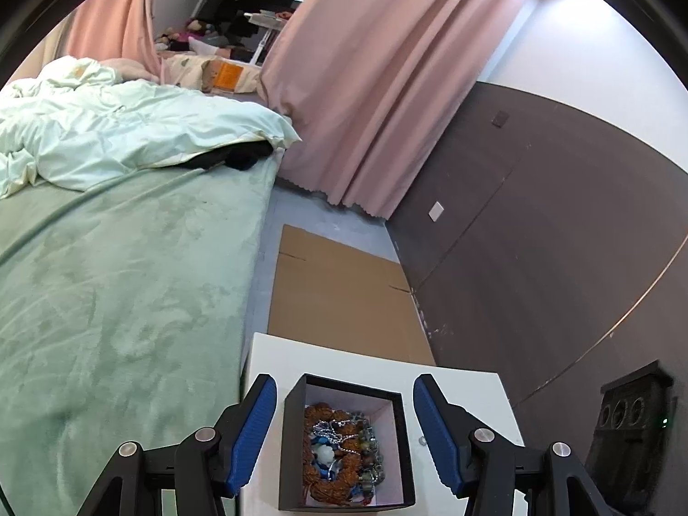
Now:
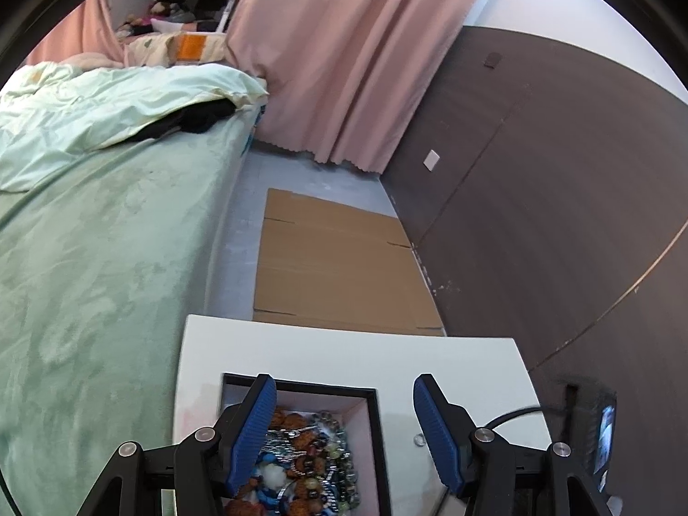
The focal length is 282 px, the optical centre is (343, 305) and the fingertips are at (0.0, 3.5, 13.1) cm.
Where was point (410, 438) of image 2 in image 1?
[417, 437]
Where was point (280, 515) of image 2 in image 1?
[333, 479]
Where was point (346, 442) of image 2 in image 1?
[374, 434]
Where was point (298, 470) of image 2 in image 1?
[345, 449]
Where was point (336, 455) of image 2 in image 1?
[368, 443]
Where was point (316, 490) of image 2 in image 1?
[359, 462]
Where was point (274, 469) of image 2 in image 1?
[326, 448]
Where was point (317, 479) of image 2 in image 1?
[358, 457]
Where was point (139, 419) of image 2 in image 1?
[213, 408]
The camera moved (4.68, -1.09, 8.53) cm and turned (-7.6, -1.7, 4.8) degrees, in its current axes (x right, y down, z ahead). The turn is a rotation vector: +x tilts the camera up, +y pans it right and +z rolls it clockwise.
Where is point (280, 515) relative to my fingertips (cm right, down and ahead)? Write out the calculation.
Same point in image 1: (333, 479)
Lens distortion: too large to triangulate
Depth by eye ≈ 13.9 cm
Right of the camera ≈ -4.0 cm
Down from the camera ≈ 13.3 cm
Offset = (right, down, depth) − fingertips = (-4.0, 13.3, 13.9) − (0.0, 3.5, 13.1) = (-4.0, 9.8, 0.8) cm
Would closing now pinch that exact spot? no
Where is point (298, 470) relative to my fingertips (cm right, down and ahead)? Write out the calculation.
Same point in image 1: (345, 449)
Lens distortion: too large to triangulate
Depth by eye ≈ 16.1 cm
Right of the camera ≈ -3.0 cm
Down from the camera ≈ 10.8 cm
Offset = (right, down, depth) − fingertips = (-3.0, 10.8, 16.1) − (0.0, 3.5, 13.1) = (-3.0, 7.3, 3.0) cm
Would closing now pinch that exact spot? no
